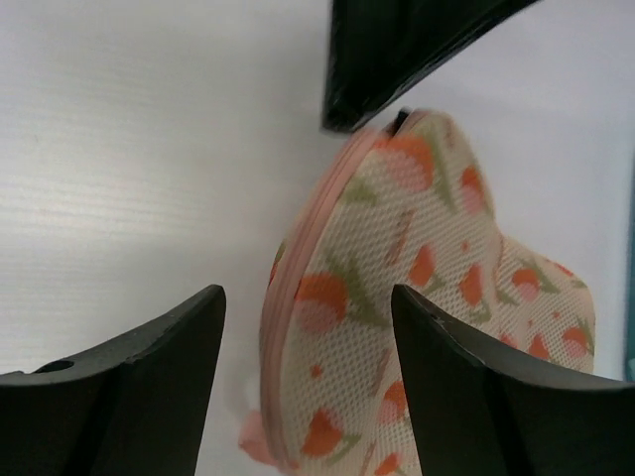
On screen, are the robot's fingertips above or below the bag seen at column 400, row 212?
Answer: below
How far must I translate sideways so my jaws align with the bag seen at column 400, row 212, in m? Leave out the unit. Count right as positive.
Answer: 0.036
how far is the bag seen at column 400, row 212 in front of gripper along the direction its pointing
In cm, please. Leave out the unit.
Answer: 2.4
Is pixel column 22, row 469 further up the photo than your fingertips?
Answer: no
